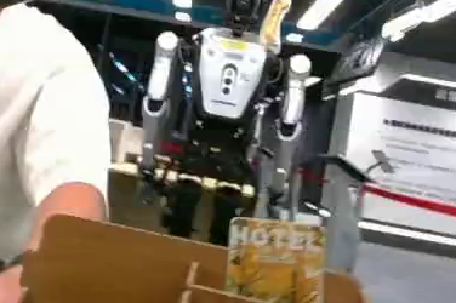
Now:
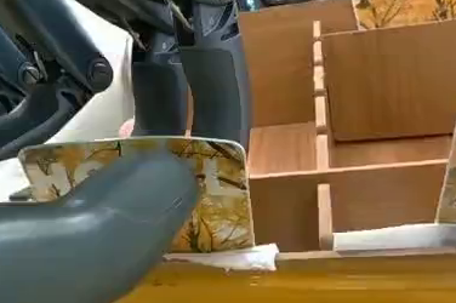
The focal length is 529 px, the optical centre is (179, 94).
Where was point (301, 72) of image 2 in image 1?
[170, 298]
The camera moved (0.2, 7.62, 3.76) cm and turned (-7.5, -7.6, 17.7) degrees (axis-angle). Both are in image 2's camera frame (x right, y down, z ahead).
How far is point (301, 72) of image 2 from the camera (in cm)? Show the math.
Match in image 1: (170, 298)
Lens distortion: small
With the camera's turn undone = (170, 298) rotated by (7.5, 7.6, -17.7) degrees = (289, 208)
Parallax in y = 208 − 72 = 136 px
Pixels from centre = 208 − 94 = 114 px
Depth = (focal length × move down − pixels from centre × move ahead) ÷ parallax = (529 × 7.62 − 114 × 3.76) ÷ 136 = (4030.98 − 428.64) ÷ 136 = 3602.34 ÷ 136 = 26.5 cm
